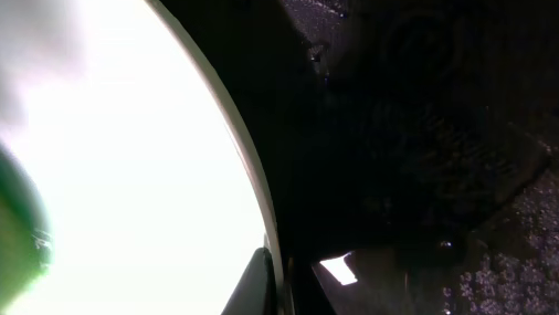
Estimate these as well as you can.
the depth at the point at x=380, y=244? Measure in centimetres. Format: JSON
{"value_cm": 9.5}
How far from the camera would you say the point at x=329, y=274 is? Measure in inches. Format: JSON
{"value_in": 4.0}
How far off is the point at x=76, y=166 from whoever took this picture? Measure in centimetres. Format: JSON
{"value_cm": 10.9}
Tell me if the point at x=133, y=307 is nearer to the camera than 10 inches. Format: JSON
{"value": true}
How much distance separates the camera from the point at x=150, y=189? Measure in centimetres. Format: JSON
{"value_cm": 10.4}
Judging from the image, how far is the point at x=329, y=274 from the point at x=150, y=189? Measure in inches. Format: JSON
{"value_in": 2.2}
